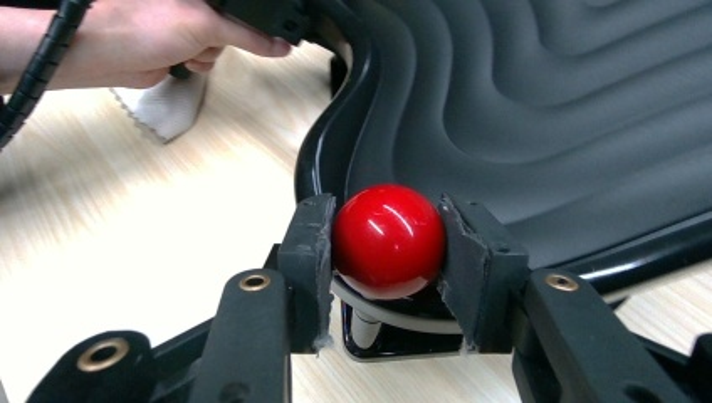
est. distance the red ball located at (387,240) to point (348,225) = 0.011 metres
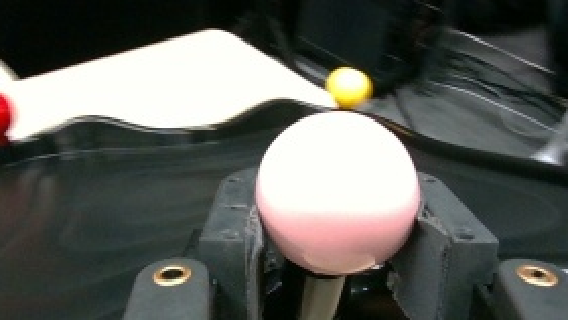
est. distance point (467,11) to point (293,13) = 0.957 metres
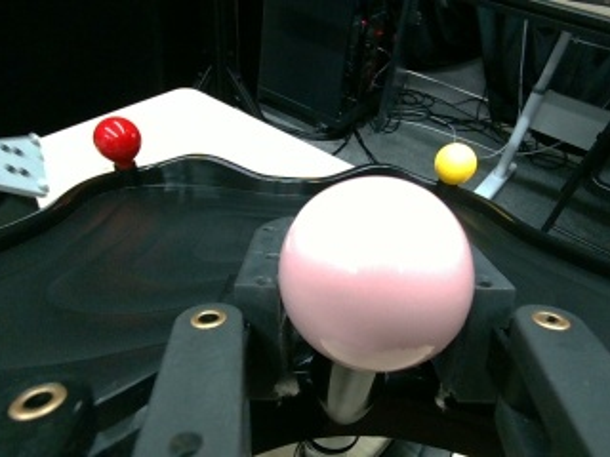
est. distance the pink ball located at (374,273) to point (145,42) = 1.586 metres
